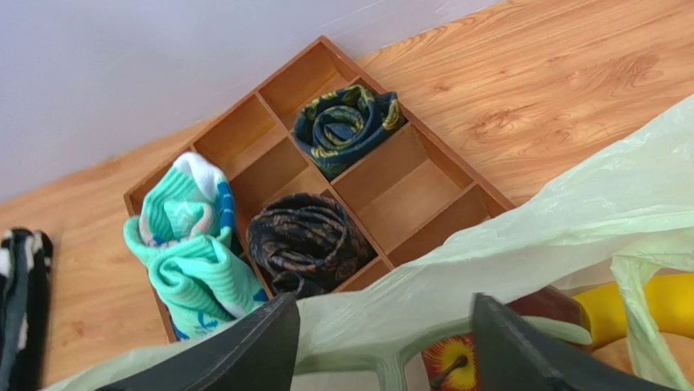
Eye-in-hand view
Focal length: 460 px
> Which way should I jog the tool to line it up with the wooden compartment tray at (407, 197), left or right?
right
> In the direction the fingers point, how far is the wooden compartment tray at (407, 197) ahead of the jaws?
0.204 m
